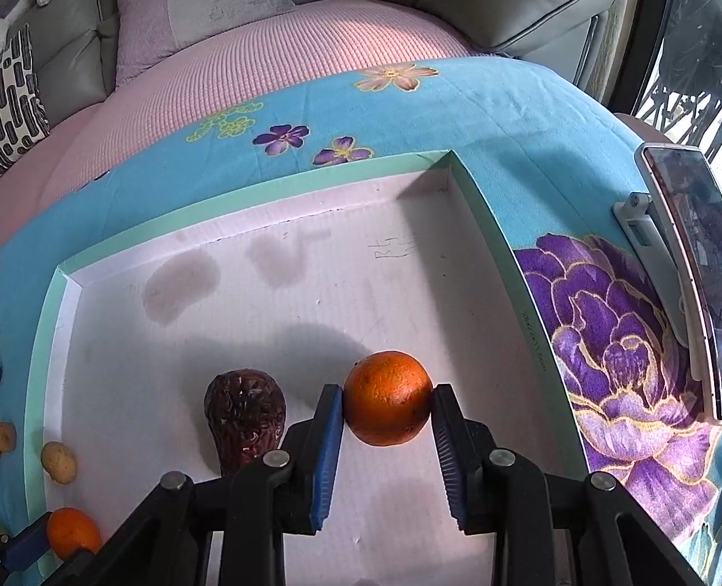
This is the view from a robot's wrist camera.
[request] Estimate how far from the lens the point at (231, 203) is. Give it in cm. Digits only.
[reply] 18.5
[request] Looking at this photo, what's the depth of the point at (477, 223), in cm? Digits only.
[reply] 16.5
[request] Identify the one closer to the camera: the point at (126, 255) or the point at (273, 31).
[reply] point at (126, 255)
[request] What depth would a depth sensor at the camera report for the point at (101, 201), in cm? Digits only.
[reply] 26.4
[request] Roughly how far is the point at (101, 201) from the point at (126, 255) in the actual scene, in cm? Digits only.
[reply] 13.9
